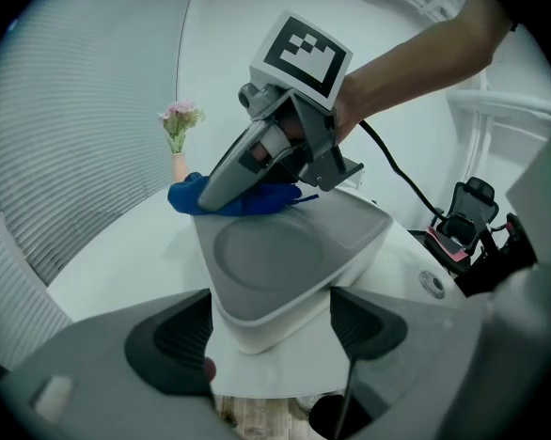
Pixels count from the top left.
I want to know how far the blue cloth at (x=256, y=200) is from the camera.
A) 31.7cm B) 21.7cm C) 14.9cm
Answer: C
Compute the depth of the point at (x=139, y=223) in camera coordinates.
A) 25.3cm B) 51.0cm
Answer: A
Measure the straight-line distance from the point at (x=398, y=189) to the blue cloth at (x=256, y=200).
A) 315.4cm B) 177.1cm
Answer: B
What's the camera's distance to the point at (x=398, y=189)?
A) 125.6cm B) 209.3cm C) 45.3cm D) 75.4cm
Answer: A
